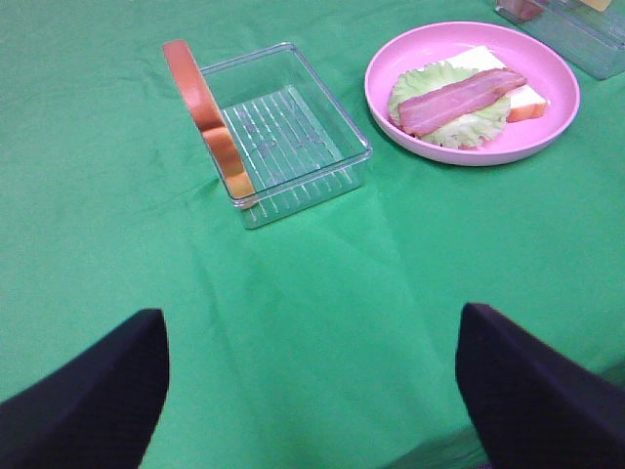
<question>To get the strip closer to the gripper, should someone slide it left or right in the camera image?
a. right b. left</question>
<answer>b.</answer>
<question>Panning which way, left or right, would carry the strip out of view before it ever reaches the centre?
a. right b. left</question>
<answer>b.</answer>
